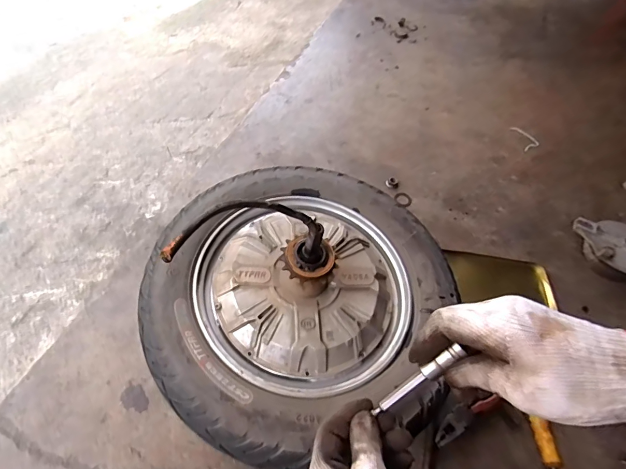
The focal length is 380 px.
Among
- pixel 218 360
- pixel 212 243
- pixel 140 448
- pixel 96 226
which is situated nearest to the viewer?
pixel 218 360

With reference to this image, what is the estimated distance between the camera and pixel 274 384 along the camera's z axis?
16.24 inches

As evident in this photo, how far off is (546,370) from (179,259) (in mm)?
370

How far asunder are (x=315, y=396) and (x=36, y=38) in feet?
6.439

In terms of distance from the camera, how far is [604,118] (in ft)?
3.902

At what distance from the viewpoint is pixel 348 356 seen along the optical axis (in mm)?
437

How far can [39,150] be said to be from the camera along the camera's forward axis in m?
0.932

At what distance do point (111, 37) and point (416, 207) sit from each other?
142.7cm

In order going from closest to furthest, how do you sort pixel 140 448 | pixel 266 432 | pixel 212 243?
pixel 266 432 < pixel 212 243 < pixel 140 448

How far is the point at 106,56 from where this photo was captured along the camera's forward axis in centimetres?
135.9

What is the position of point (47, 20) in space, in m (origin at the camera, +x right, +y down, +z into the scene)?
(-1.218, -0.983, 1.633)

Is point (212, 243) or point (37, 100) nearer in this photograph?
point (212, 243)

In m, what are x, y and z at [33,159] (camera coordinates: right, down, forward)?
(-0.719, -0.192, 0.909)

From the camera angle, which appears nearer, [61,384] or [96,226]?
[61,384]

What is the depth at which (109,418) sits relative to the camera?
55.6 cm

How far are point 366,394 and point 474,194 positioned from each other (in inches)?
26.19

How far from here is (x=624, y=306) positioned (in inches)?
32.58

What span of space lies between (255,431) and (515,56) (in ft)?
4.948

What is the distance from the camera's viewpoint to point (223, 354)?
41.9 centimetres

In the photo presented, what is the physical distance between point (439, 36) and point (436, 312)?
132.9cm

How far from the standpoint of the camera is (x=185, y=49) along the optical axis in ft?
4.284

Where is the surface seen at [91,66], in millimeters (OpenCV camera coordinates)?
(-803, -609, 1303)

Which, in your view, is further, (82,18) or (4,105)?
(82,18)
